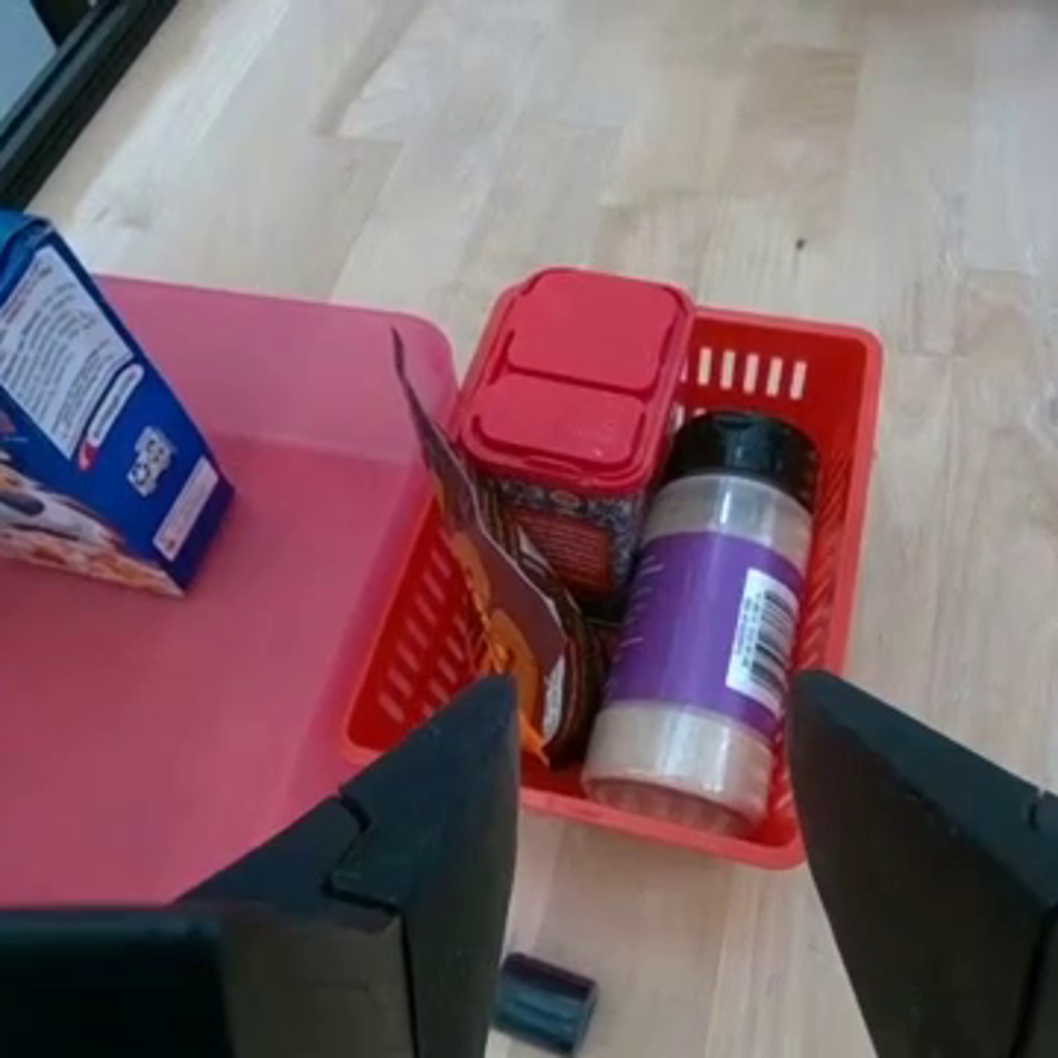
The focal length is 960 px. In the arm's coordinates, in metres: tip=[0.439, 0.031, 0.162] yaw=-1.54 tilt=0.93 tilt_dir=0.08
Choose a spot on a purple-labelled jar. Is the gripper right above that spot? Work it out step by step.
Purple-labelled jar: at (703, 603)
Where the gripper would land: (640, 956)
Gap right in the picture ~ 0.020 m
Gap up in the picture ~ 0.074 m
Picture right, in the arm's axes = (cos(yaw), sin(yaw)) = (cos(-1.54), sin(-1.54)) = (0.031, -1.000)
Picture up, in the arm's axes = (-sin(yaw), cos(yaw)) = (1.000, 0.031)
Move = gap right * picture right + gap up * picture up = 0.020 * (0.031, -1.000) + 0.074 * (1.000, 0.031) = (0.075, -0.018) m
Goal = tip + move = (0.439, 0.031) + (0.075, -0.018) = (0.514, 0.013) m
Distance to move = sqrt(0.075**2 + (-0.018)**2) = 0.077 m
Lined up (within 0.02 m)? 0.077 >= 0.02, so no
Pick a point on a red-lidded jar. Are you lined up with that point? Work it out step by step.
Red-lidded jar: at (574, 383)
Where the gripper would land: (640, 956)
Gap right in the picture ~ -0.010 m
Gap up in the picture ~ 0.116 m
Picture right, in the arm's axes = (cos(yaw), sin(yaw)) = (cos(-1.54), sin(-1.54)) = (0.031, -1.000)
Picture up, in the arm's axes = (-sin(yaw), cos(yaw)) = (1.000, 0.031)
Move = gap right * picture right + gap up * picture up = -0.010 * (0.031, -1.000) + 0.116 * (1.000, 0.031) = (0.116, 0.014) m
Goal = tip + move = (0.439, 0.031) + (0.116, 0.014) = (0.555, 0.045) m
Distance to move = sqrt(0.116**2 + 0.014**2) = 0.117 m
Lined up (within 0.02 m)? 0.117 >= 0.02, so no
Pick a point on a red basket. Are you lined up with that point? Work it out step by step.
Red basket: at (839, 368)
Where the gripper would land: (640, 956)
Gap right in the picture ~ 0.065 m
Gap up in the picture ~ 0.146 m
Picture right, in the arm's axes = (cos(yaw), sin(yaw)) = (cos(-1.54), sin(-1.54)) = (0.031, -1.000)
Picture up, in the arm's axes = (-sin(yaw), cos(yaw)) = (1.000, 0.031)
Move = gap right * picture right + gap up * picture up = 0.065 * (0.031, -1.000) + 0.146 * (1.000, 0.031) = (0.148, -0.060) m
Goal = tip + move = (0.439, 0.031) + (0.148, -0.060) = (0.587, -0.029) m
Distance to move = sqrt(0.148**2 + (-0.060)**2) = 0.160 m
Lined up (within 0.02 m)? 0.160 >= 0.02, so no
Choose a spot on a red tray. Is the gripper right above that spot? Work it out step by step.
Red tray: at (198, 662)
Where the gripper would land: (640, 956)
Gap right in the picture ~ -0.134 m
Gap up in the picture ~ 0.088 m
Picture right, in the arm's axes = (cos(yaw), sin(yaw)) = (cos(-1.54), sin(-1.54)) = (0.031, -1.000)
Picture up, in the arm's axes = (-sin(yaw), cos(yaw)) = (1.000, 0.031)
Move = gap right * picture right + gap up * picture up = -0.134 * (0.031, -1.000) + 0.088 * (1.000, 0.031) = (0.084, 0.137) m
Goal = tip + move = (0.439, 0.031) + (0.084, 0.137) = (0.523, 0.168) m
Distance to move = sqrt(0.084**2 + 0.137**2) = 0.161 m
Lined up (within 0.02 m)? 0.161 >= 0.02, so no
